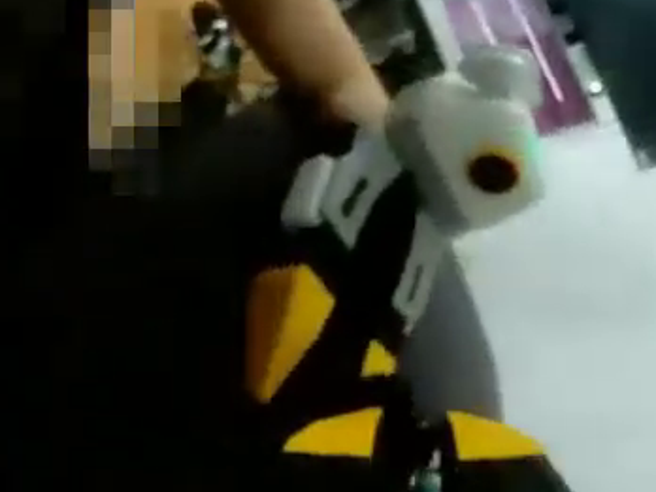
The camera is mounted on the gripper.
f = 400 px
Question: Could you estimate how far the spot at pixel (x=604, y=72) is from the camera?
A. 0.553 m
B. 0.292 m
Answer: A.

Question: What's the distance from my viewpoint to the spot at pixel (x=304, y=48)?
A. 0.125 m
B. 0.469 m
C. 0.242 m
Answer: C.

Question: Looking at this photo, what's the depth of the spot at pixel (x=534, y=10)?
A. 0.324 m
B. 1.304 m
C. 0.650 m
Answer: C.

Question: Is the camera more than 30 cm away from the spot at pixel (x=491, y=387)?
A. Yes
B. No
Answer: A.

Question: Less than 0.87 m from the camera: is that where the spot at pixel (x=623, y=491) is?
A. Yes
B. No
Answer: A.

